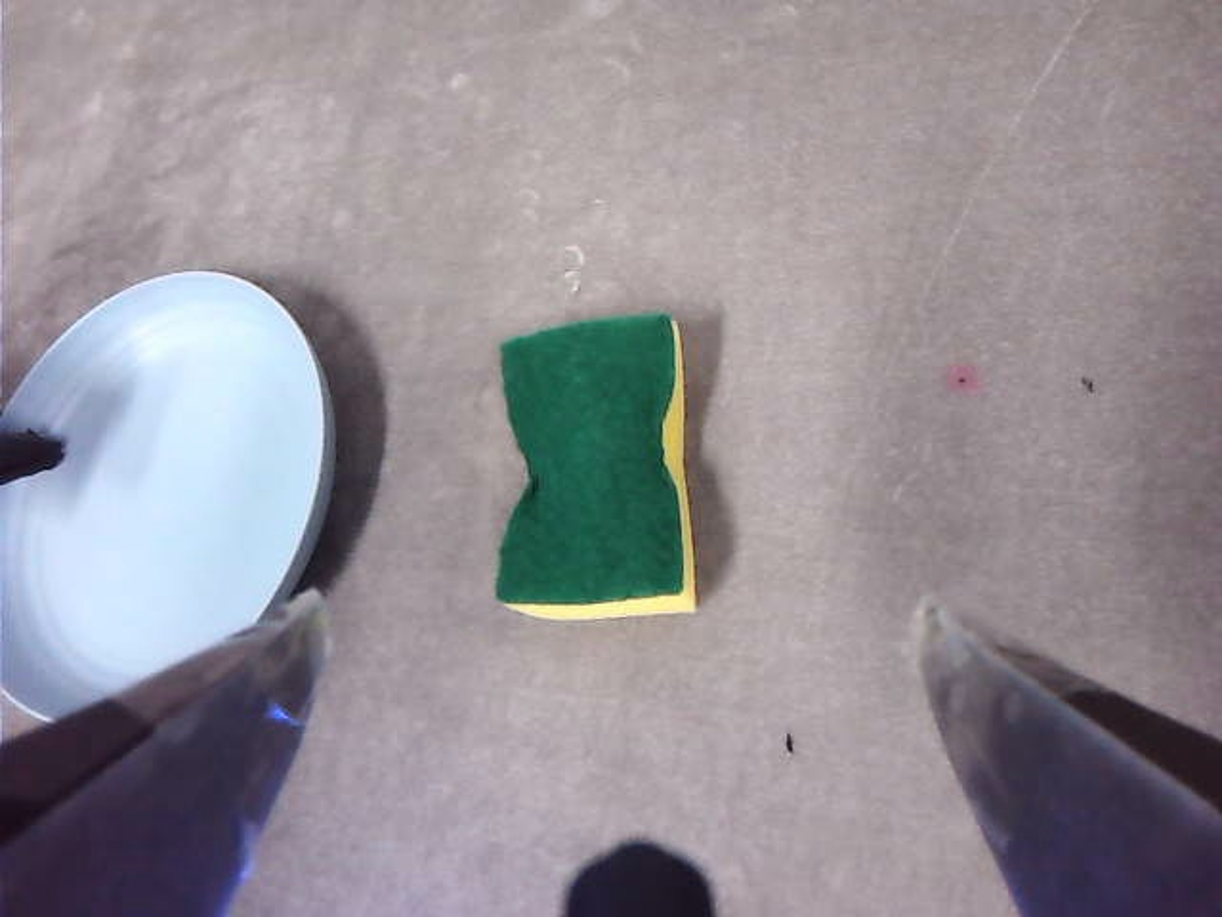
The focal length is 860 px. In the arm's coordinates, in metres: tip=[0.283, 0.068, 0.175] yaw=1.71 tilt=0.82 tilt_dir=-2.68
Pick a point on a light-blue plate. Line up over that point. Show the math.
Light-blue plate: at (176, 524)
Where the gripper would land: (784, 723)
Gap right in the picture ≈ -0.264 m
Gap up in the picture ≈ 0.091 m
Picture right, in the arm's axes = (cos(yaw), sin(yaw)) = (cos(1.71), sin(1.71)) = (-0.139, 0.990)
Picture up, in the arm's axes = (-sin(yaw), cos(yaw)) = (-0.990, -0.139)
Move = gap right * picture right + gap up * picture up = -0.264 * (-0.139, 0.990) + 0.091 * (-0.990, -0.139) = (-0.053, -0.274) m
Goal = tip + move = (0.283, 0.068) + (-0.053, -0.274) = (0.230, -0.206) m
Distance to move = sqrt((-0.053)^2 + (-0.274)^2) = 0.279 m
Lined up to begin with (within 0.02 m)? 0.279 >= 0.02, so no
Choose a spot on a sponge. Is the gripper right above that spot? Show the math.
Sponge: at (596, 545)
Where the gripper would land: (784, 723)
Gap right in the picture ≈ -0.054 m
Gap up in the picture ≈ 0.055 m
Picture right, in the arm's axes = (cos(yaw), sin(yaw)) = (cos(1.71), sin(1.71)) = (-0.139, 0.990)
Picture up, in the arm's axes = (-sin(yaw), cos(yaw)) = (-0.990, -0.139)
Move = gap right * picture right + gap up * picture up = -0.054 * (-0.139, 0.990) + 0.055 * (-0.990, -0.139) = (-0.047, -0.061) m
Goal = tip + move = (0.283, 0.068) + (-0.047, -0.061) = (0.236, 0.007) m
Distance to move = sqrt((-0.047)^2 + (-0.061)^2) = 0.077 m
Lined up (within 0.02 m)? 0.077 >= 0.02, so no
